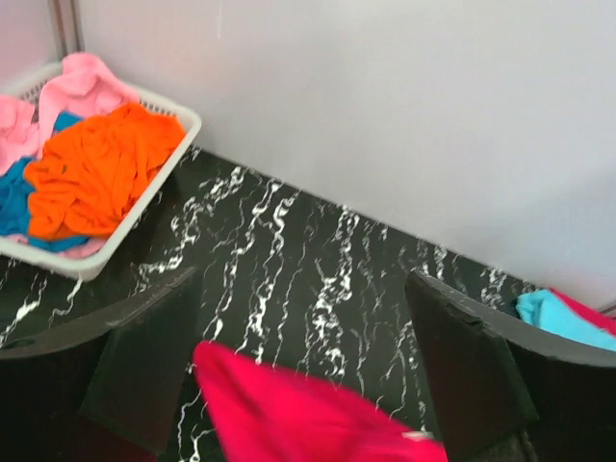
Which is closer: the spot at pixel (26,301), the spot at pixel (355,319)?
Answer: the spot at pixel (26,301)
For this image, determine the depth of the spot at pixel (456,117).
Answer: 58.2 cm
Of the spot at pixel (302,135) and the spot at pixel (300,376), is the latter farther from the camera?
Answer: no
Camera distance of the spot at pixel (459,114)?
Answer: 57.7 cm
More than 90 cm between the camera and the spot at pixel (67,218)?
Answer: no
